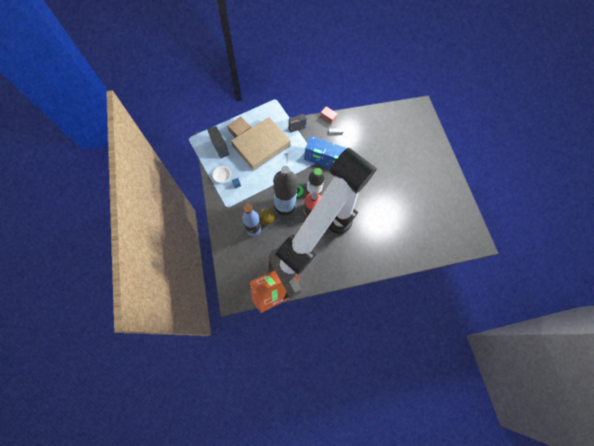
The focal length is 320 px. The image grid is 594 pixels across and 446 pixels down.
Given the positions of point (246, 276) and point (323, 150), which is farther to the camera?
point (323, 150)

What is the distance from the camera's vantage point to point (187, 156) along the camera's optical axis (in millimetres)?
2402

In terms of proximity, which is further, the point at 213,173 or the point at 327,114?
the point at 327,114

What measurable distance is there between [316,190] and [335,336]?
1.098 m

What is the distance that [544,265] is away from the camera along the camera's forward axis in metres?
2.227

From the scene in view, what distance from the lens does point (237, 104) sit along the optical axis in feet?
8.474

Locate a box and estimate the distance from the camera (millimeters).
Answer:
[218,142], 1343 millimeters

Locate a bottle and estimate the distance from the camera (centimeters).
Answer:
[251,220], 115.5 centimeters

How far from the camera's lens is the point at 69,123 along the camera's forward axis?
211.2cm

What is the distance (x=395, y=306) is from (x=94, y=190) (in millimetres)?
2245

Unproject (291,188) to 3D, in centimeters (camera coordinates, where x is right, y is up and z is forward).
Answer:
(-1.8, 12.2, 112.1)

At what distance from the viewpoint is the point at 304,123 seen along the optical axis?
57.29 inches

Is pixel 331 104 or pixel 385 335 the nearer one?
pixel 385 335

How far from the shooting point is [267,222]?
4.192 ft

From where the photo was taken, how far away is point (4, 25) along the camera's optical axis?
4.865 ft

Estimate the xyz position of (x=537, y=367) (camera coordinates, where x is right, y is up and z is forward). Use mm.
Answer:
(1139, -683, 1509)

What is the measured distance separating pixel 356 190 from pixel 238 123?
0.870 m

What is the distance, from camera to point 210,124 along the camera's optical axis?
8.231ft

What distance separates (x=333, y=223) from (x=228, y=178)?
1.596 ft
